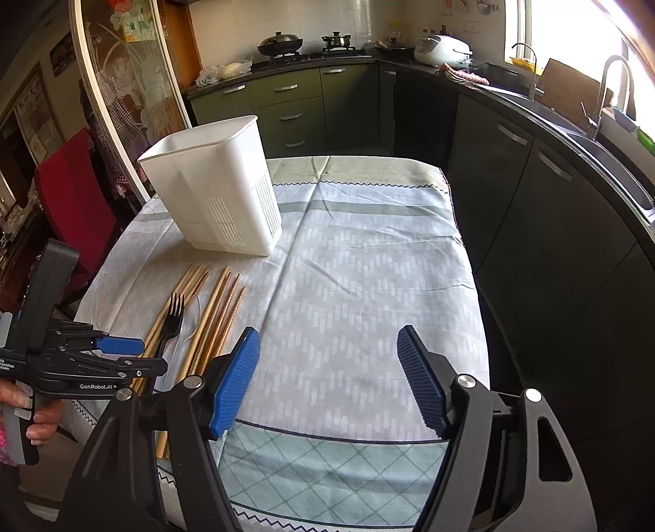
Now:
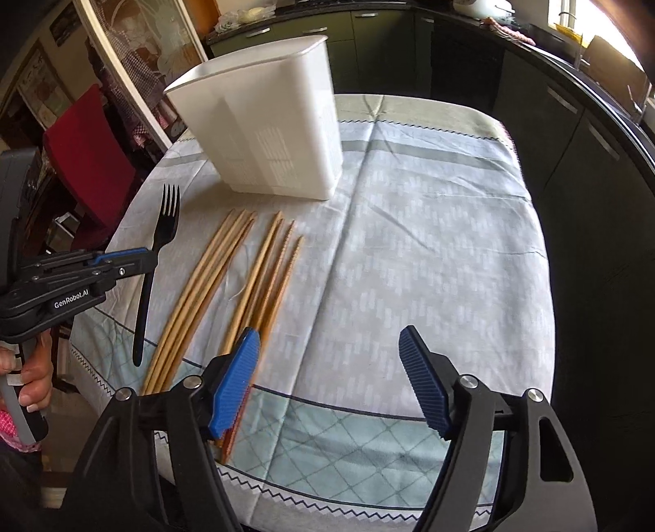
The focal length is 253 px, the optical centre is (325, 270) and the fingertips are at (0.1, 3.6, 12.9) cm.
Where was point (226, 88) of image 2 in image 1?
[182, 164]
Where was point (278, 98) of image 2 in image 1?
[218, 174]
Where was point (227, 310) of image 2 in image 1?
[182, 348]
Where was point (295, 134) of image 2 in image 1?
[234, 203]
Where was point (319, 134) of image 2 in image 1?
[253, 204]
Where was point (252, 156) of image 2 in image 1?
[205, 220]
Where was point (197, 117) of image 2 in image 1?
[163, 185]
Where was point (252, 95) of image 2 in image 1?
[200, 171]
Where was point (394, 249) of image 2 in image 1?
[319, 295]
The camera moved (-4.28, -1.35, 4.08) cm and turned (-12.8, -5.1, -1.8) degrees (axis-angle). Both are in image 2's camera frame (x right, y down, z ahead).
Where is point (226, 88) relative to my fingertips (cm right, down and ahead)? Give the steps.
Match in image 1: (182, 164)
Lens distortion: too large to triangulate
Depth: about 13.8 cm
Right of the camera: about -7.2 cm
Down from the camera: about -13.3 cm
From the fingertips = (right, down, depth) - fingertips = (-7.2, -13.3, 13.8) - (0.1, 3.6, 12.9) = (-7.3, -16.9, 0.9) cm
Would the fingertips close on that exact spot? no
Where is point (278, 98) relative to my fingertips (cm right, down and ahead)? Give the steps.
Match in image 1: (218, 174)
Lens distortion: too large to triangulate
Depth: about 14.2 cm
Right of the camera: about -3.2 cm
Down from the camera: about -11.8 cm
From the fingertips = (right, down, depth) - fingertips = (-3.2, -11.8, 14.2) - (0.1, 3.6, 12.9) = (-3.3, -15.4, 1.3) cm
Would the fingertips close on that exact spot? no
